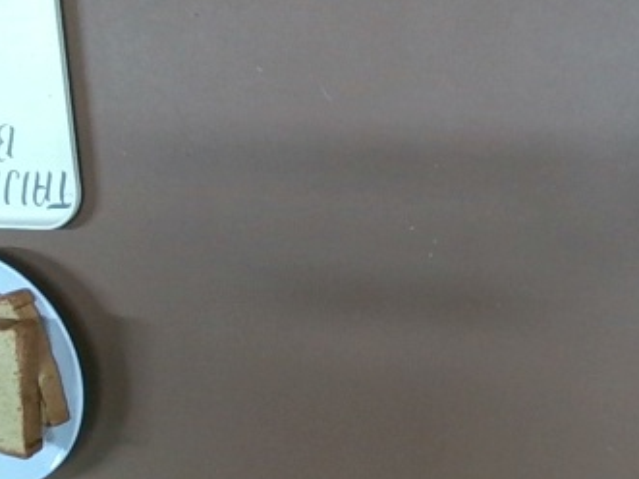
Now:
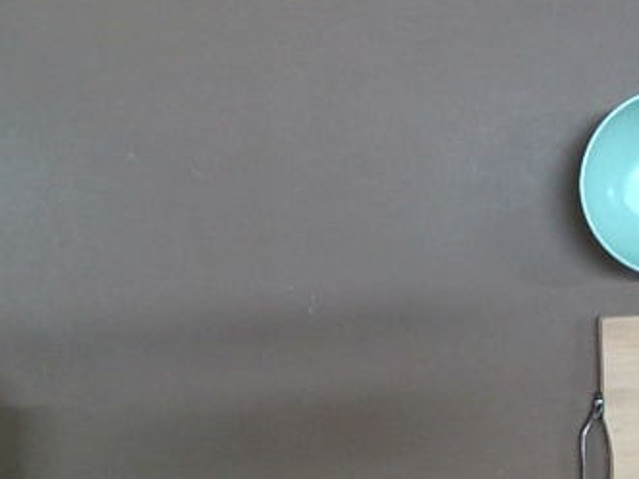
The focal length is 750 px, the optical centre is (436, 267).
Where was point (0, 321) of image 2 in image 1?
[128, 224]
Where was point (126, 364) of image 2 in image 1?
[243, 283]
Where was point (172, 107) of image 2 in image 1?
[306, 20]
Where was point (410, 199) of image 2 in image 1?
[552, 149]
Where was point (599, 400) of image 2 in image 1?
out of view
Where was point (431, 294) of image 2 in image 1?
[561, 255]
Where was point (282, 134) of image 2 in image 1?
[420, 61]
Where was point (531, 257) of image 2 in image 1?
out of view
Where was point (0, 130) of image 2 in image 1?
[134, 30]
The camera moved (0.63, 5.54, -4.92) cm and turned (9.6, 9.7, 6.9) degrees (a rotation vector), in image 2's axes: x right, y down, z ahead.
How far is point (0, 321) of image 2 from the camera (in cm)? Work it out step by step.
Same point in image 1: (128, 224)
Lens distortion: small
Without the rotation = (128, 224) rotated by (-9.6, -9.7, -6.9) degrees = (-32, 401)
Parallax in y = 401 - 321 = 80 px
Pixels from centre = 401 - 267 = 134 px
Depth = (focal length * move down - pixels from centre * move ahead) / parallax = (750 * 5.54 - 134 * (-4.92)) / 80 = (4155 - (-659.28)) / 80 = 4814.28 / 80 = 60.2 cm
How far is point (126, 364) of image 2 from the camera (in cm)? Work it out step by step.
Same point in image 1: (243, 283)
Lens distortion: small
Without the rotation = (243, 283) rotated by (-9.6, -9.7, -6.9) degrees = (106, 449)
Parallax in y = 449 - 364 = 85 px
Pixels from centre = 449 - 267 = 182 px
Depth = (focal length * move down - pixels from centre * move ahead) / parallax = (750 * 5.54 - 182 * (-4.92)) / 85 = (4155 - (-895.44)) / 85 = 5050.44 / 85 = 59.4 cm
